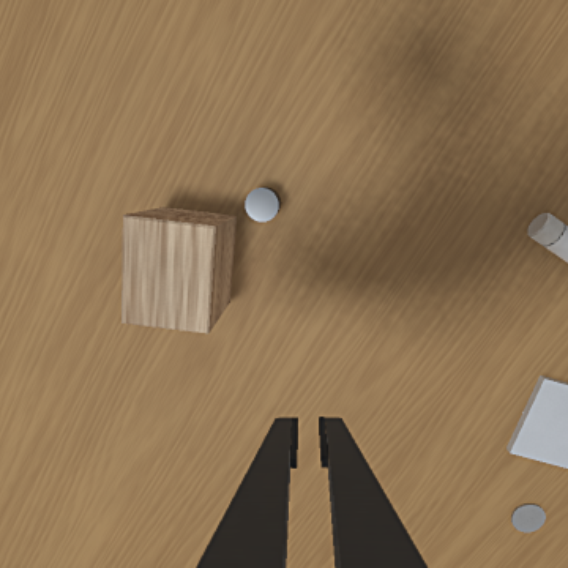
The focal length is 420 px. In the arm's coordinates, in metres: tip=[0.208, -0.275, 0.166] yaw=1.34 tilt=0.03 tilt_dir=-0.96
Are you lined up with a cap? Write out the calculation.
Cap: pixel (262, 204)
Spot straight below the gripper: (310, 317)
Offset right in the image ≈ -0.026 m
Offset up in the image ≈ 0.071 m
Image right, in the arm's axes = (cos(yaw), sin(yaw)) = (cos(1.34), sin(1.34)) = (0.229, 0.973)
Image up, in the arm's axes = (-sin(yaw), cos(yaw)) = (-0.973, 0.229)
Move = offset right × image right + offset up × image up = -0.026 × (0.229, 0.973) + 0.071 × (-0.973, 0.229) = (-0.075, -0.009) m
Target = tip + move = (0.208, -0.275) + (-0.075, -0.009) = (0.133, -0.284) m
Length of the move = √((-0.075)² + (-0.009)²) = 0.076 m
Lined up (within 0.02 m)? 0.076 ≥ 0.02, so no
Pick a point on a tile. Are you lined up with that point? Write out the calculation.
Tile: pixel (565, 425)
Spot straight below the gripper: (310, 317)
Offset right in the image ≈ 0.163 m
Offset up in the image ≈ -0.070 m
Image right, in the arm's axes = (cos(yaw), sin(yaw)) = (cos(1.34), sin(1.34)) = (0.229, 0.973)
Image up, in the arm's axes = (-sin(yaw), cos(yaw)) = (-0.973, 0.229)
Move = offset right × image right + offset up × image up = 0.163 × (0.229, 0.973) + (-0.070) × (-0.973, 0.229) = (0.105, 0.143) m
Target = tip + move = (0.208, -0.275) + (0.105, 0.143) = (0.313, -0.132) m
Length of the move = √(0.105² + 0.143²) = 0.177 m
Lined up (within 0.02 m)? 0.177 ≥ 0.02, so no
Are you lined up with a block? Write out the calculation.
Block: pixel (177, 269)
Spot straight below the gripper: (310, 317)
Offset right in the image ≈ -0.061 m
Offset up in the image ≈ 0.043 m
Image right, in the arm's axes = (cos(yaw), sin(yaw)) = (cos(1.34), sin(1.34)) = (0.229, 0.973)
Image up, in the arm's axes = (-sin(yaw), cos(yaw)) = (-0.973, 0.229)
Move = offset right × image right + offset up × image up = -0.061 × (0.229, 0.973) + 0.043 × (-0.973, 0.229) = (-0.056, -0.050) m
Target = tip + move = (0.208, -0.275) + (-0.056, -0.050) = (0.152, -0.325) m
Length of the move = √((-0.056)² + (-0.050)²) = 0.075 m
Lined up (within 0.02 m)? 0.075 ≥ 0.02, so no
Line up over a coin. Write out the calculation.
Coin: pixel (527, 518)
Spot straight below the gripper: (310, 317)
Offset right in the image ≈ 0.150 m
Offset up in the image ≈ -0.145 m
Image right, in the arm's axes = (cos(yaw), sin(yaw)) = (cos(1.34), sin(1.34)) = (0.229, 0.973)
Image up, in the arm's axes = (-sin(yaw), cos(yaw)) = (-0.973, 0.229)
Move = offset right × image right + offset up × image up = 0.150 × (0.229, 0.973) + (-0.145) × (-0.973, 0.229) = (0.175, 0.113) m
Target = tip + move = (0.208, -0.275) + (0.175, 0.113) = (0.383, -0.162) m
Length of the move = √(0.175² + 0.113²) = 0.208 m
Lined up before the move (within 0.02 m)? 0.208 ≥ 0.02, so no
